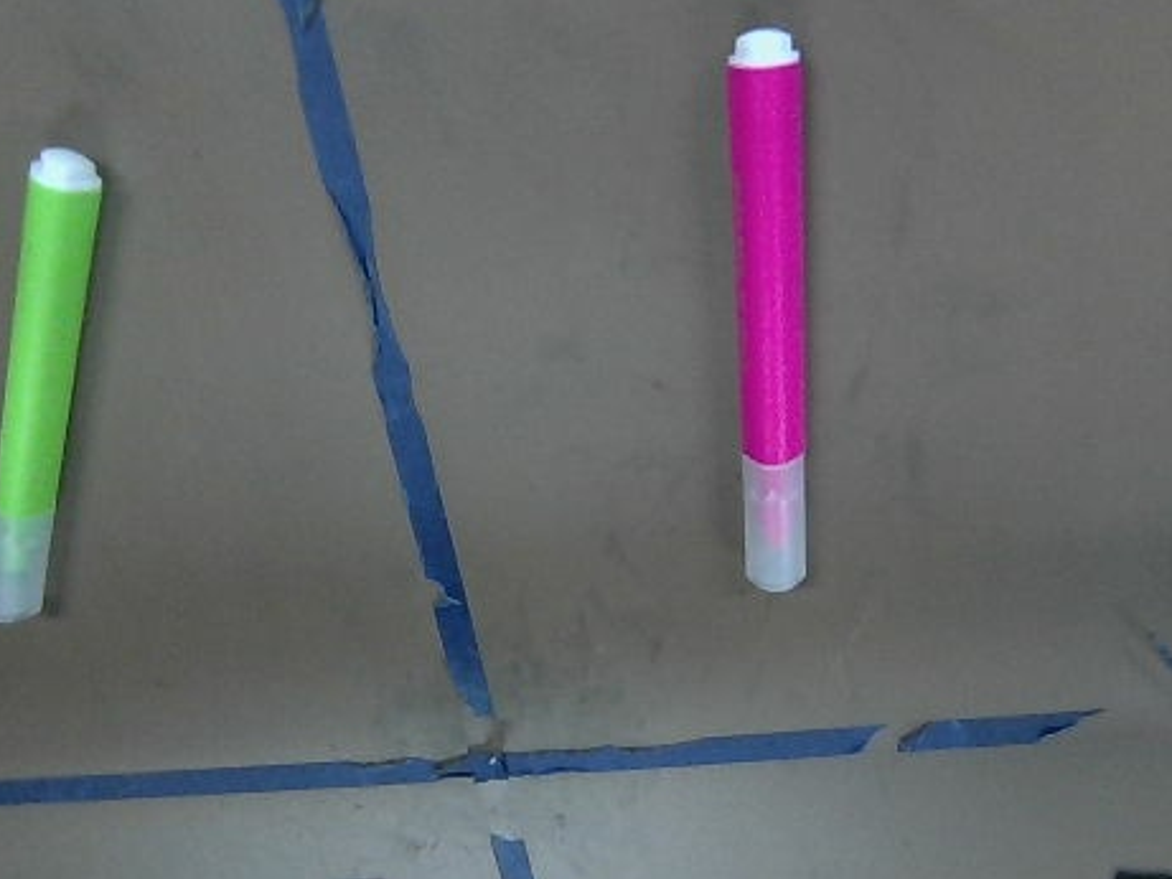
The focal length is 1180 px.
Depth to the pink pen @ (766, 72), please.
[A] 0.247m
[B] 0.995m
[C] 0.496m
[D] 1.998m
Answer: A
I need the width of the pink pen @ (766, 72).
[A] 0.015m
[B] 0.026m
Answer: A
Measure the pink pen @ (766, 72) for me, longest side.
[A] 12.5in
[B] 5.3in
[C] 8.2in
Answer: B
